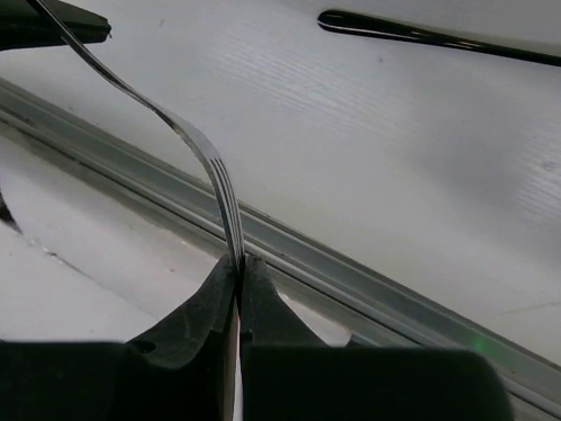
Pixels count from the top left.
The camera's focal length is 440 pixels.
- is the spot at (x=183, y=189) closer than 23 cm to the camera
- No
- Tell me the distance from the camera to the spot at (x=391, y=108). No need to be exact.
- About 25 cm.
- Compute the depth of the spot at (x=528, y=74) in camera coordinates. No need to be exact.
- Its depth is about 21 cm.
- From the camera, how far is the spot at (x=246, y=315)? No need to be exact.
- Its depth is about 9 cm.
- Report the depth value at the spot at (x=276, y=53). No need to be exact.
- 26 cm.
- Range to the spot at (x=103, y=199)? No need to be exact.
- Depth: 40 cm.
- Need depth of the spot at (x=77, y=350) from the camera. No need to be exact.
- The camera is 3 cm from the spot at (x=77, y=350).
